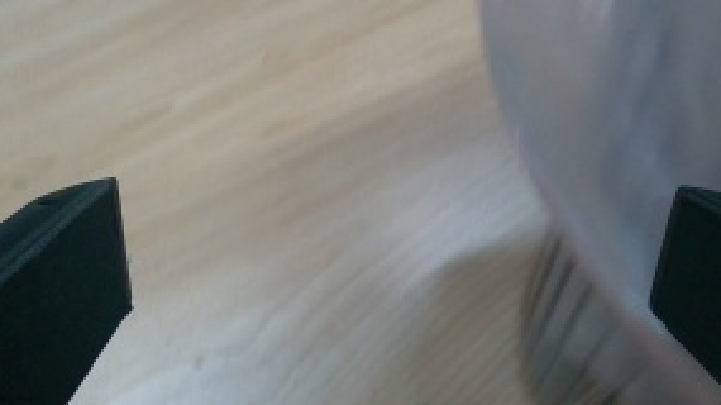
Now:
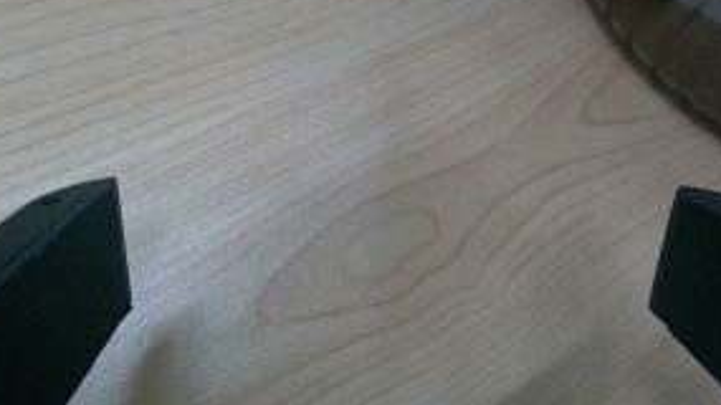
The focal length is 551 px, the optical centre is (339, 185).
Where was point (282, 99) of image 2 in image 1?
out of view
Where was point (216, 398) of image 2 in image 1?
out of view
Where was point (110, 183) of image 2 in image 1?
on the gripper
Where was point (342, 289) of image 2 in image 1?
out of view
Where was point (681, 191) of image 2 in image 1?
on the gripper
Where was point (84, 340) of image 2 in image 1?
on the gripper
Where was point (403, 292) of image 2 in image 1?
out of view
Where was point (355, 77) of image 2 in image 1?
out of view
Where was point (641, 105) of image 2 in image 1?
out of view
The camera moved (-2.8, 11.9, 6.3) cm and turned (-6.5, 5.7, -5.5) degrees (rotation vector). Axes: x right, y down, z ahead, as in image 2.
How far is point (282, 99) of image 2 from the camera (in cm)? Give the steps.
In image 1: out of view, so can't triangulate
Depth by eye ≈ 13.7 cm
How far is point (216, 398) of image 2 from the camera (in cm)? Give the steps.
In image 1: out of view, so can't triangulate
Depth by eye ≈ 10.0 cm
